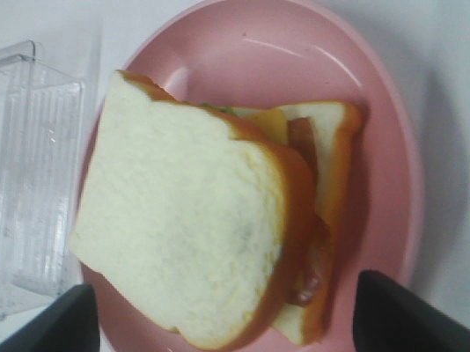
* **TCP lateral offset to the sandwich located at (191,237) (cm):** left: 1.0
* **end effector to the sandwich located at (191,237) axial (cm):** 7.0
